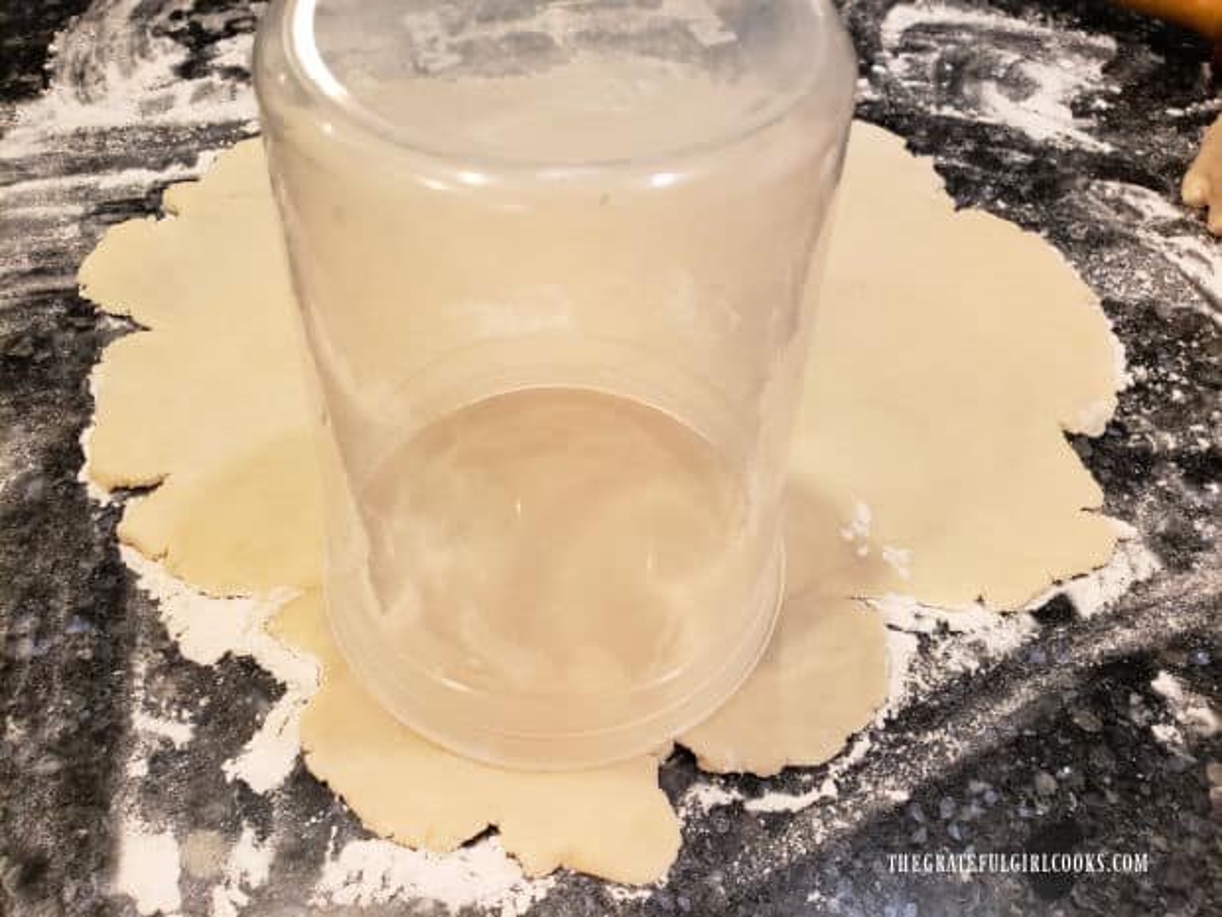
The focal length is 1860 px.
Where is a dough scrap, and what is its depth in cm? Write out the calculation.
Position in the image: (862, 480)
Endpoints: (97, 480), (1083, 472)
Span in the image = sqrt((1083 - 97)**2 + (480 - 472)**2) = 986 px
Actual span ~ 26.0 cm
Depth = focal length * actual span / span in the image = 1860 * 26.0 / 986 = 49.0 cm
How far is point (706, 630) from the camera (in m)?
0.442
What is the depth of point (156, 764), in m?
0.430
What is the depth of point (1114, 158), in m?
0.593
